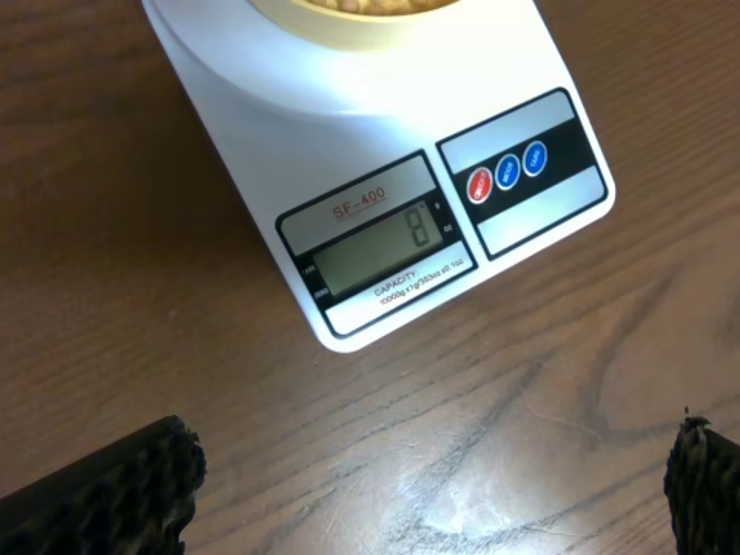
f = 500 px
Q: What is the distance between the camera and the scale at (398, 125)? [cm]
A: Around 20.5 centimetres.
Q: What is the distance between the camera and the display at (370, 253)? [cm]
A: Around 20.5 centimetres.
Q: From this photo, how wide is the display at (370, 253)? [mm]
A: Maybe 19 millimetres.
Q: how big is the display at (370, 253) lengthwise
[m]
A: 0.051 metres.
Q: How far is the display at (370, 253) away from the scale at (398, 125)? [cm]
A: Estimated: 5.4 centimetres.
